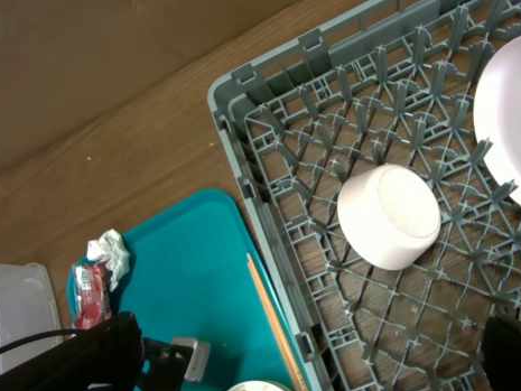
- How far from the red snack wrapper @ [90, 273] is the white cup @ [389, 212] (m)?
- roughly 0.447 m
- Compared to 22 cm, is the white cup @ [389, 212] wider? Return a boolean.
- false
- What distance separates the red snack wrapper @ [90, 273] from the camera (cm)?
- Depth: 53.0 cm.
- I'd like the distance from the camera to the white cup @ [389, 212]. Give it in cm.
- About 36.5 cm from the camera.
